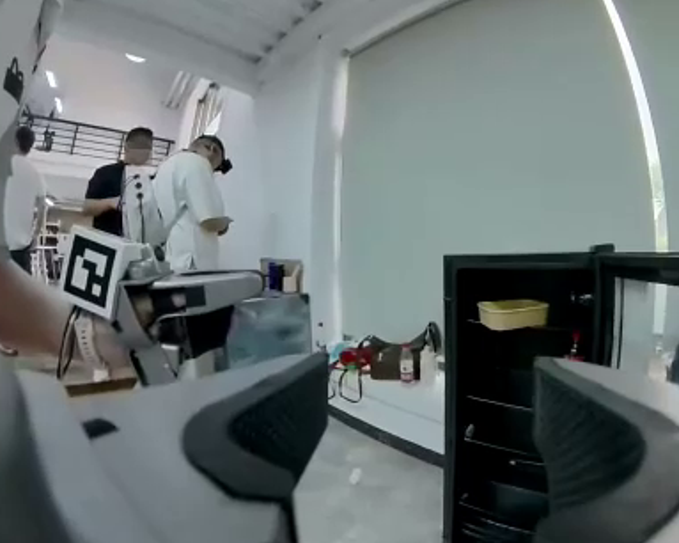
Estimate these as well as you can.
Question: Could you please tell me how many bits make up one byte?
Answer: Eight bits.

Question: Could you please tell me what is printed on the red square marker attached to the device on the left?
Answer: The marker is actually black and white, with a blocky pattern.

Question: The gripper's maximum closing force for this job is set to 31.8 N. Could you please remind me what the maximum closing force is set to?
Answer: The maximum closing force is set to 31.8 N.

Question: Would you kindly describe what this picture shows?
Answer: A gripper's two jaws reach into a bright indoor space with an open black fridge on the right, a large pale blind behind it, assorted items on a low ledge and people in the background on the left.

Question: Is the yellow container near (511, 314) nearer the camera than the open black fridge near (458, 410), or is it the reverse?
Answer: The yellow container

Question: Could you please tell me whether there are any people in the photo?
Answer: Yes, there are people standing on the left side in the background.

